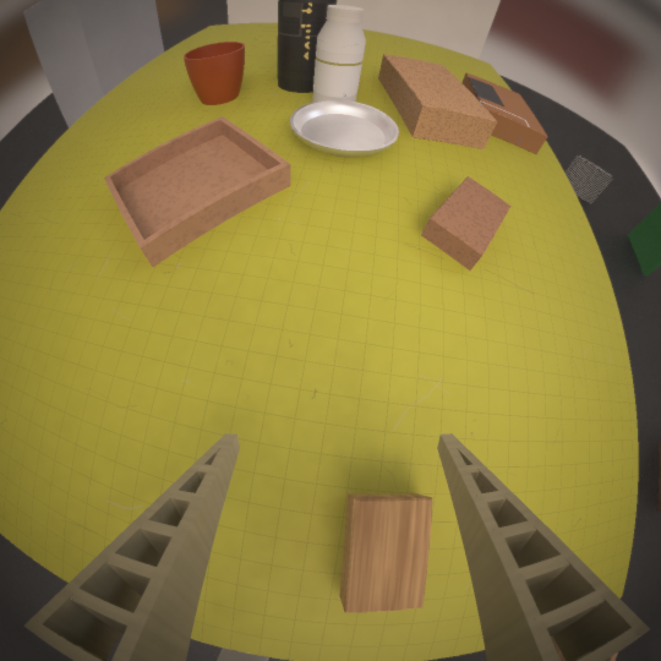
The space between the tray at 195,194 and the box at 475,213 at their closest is 9.3 centimeters.
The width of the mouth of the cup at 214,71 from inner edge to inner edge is 5.6 centimeters.
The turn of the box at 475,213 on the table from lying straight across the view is 51 deg.
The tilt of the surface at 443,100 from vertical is 90 deg.
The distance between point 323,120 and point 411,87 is 8.9 centimeters.
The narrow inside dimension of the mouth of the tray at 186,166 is 8.5 centimeters.
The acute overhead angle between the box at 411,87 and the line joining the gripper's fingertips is 83 deg.
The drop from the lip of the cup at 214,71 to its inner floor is 5.5 centimeters.
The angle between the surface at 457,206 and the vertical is 90 deg.
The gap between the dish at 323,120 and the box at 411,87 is 2.0 centimeters.
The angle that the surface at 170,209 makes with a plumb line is 90 deg.
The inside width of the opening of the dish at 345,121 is 8.4 centimeters.
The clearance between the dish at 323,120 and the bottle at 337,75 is 0.5 centimeters.
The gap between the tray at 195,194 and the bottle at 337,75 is 9.6 centimeters.
